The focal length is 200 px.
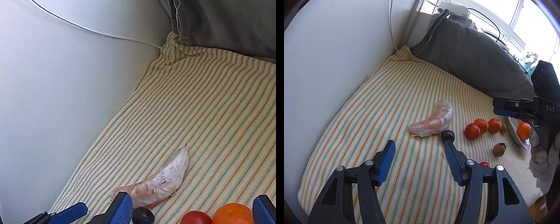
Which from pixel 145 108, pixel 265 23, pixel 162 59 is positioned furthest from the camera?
pixel 162 59

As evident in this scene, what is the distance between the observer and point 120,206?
97mm

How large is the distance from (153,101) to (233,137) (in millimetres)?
150

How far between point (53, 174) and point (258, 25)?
382 mm

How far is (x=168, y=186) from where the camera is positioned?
0.19m

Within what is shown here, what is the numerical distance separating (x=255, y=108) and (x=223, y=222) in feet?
0.44

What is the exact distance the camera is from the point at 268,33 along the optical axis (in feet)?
0.66

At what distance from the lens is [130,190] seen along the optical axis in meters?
0.21

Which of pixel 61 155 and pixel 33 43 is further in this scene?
pixel 61 155

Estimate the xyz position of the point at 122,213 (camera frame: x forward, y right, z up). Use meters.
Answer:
(0.098, -0.010, -0.052)

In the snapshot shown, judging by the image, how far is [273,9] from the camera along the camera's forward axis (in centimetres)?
16.7

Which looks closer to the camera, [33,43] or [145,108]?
[33,43]

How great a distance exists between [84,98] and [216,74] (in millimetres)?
206

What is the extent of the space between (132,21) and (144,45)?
0.165 ft

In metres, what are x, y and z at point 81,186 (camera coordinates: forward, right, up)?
(0.291, -0.091, -0.108)

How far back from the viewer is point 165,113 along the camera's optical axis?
0.935 feet

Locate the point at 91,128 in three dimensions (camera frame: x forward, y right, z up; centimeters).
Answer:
(34.6, -8.1, -2.7)

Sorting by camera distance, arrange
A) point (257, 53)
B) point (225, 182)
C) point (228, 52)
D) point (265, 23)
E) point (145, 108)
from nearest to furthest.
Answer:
point (225, 182) → point (265, 23) → point (257, 53) → point (228, 52) → point (145, 108)

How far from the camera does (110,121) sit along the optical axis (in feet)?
1.11

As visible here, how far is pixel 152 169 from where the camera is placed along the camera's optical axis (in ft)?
0.77

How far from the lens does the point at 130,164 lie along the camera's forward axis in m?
0.26

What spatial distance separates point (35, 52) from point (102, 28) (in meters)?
0.11

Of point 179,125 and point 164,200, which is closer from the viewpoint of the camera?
point 164,200
